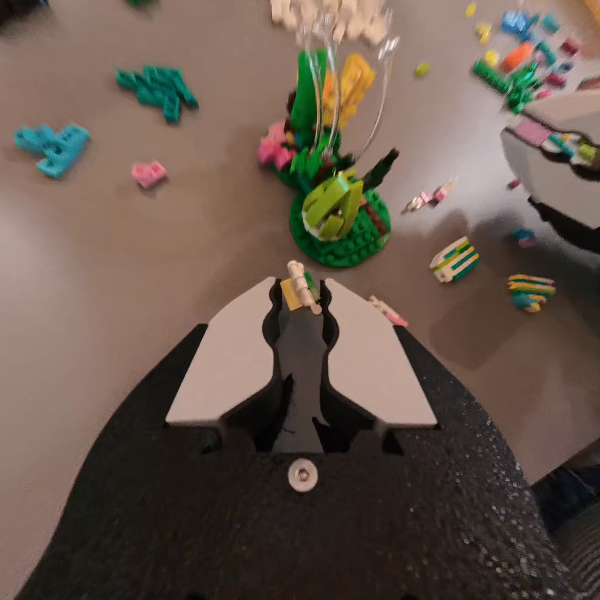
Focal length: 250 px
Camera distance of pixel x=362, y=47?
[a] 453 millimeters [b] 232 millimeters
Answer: [b]
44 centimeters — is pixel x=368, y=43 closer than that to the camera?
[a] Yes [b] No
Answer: [a]
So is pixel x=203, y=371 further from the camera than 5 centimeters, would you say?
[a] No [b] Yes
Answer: [b]
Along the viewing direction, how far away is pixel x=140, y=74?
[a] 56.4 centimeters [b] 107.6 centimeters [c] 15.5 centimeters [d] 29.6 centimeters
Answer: [c]
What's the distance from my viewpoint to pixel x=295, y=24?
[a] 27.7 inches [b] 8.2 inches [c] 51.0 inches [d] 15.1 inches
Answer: [b]
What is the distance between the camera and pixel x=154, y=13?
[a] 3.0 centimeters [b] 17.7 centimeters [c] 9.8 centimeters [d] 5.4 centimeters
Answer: [b]
